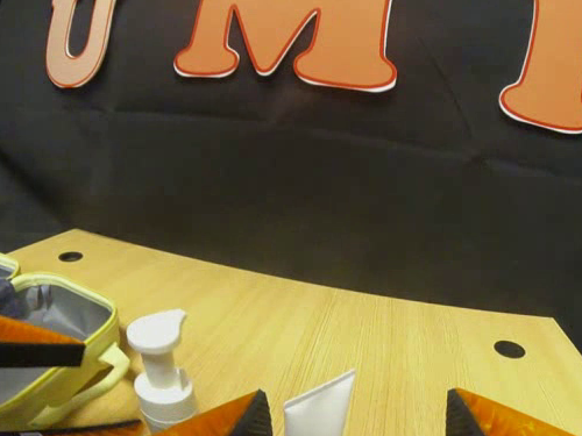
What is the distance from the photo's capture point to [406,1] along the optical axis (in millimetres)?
430

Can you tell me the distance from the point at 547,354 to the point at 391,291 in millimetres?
298

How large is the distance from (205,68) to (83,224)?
19.00 inches

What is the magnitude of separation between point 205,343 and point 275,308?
0.142 m

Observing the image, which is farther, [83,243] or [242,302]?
[83,243]

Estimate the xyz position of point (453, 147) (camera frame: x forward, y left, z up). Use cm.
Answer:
(49.1, -22.8, 11.8)

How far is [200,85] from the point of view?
0.562 m

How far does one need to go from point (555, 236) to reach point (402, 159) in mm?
292

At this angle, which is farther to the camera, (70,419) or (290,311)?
(290,311)

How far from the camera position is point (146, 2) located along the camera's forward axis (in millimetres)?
537

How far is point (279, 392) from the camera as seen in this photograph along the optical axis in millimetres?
394

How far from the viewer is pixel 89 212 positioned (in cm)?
73.7

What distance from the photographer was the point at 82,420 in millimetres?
294

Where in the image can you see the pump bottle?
(162,372)

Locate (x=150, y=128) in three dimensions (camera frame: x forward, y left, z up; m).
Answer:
(0.617, 0.253, 0.179)

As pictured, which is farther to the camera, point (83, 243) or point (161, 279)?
point (83, 243)

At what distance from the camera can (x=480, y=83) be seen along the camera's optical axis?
1.458 ft

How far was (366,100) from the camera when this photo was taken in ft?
1.644
